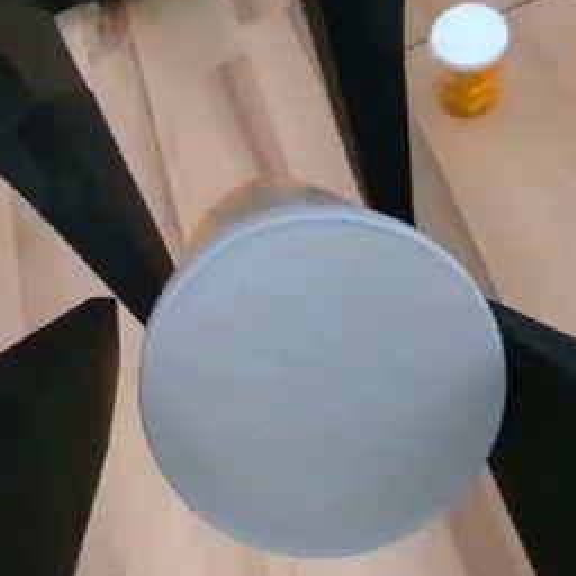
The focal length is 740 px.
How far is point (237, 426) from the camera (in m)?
0.09
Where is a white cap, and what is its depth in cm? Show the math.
Location: (318, 381)
Endpoints: (151, 313), (492, 449)
Apparent size = sqrt((492 - 151)^2 + (449 - 313)^2) = 367 px
Actual size ≈ 4.6 cm
Distance from the camera = focal length * actual size / apparent size = 740 * 4.6 / 367 = 9.3 cm
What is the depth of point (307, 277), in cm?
8.9
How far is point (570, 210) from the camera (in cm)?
44.2
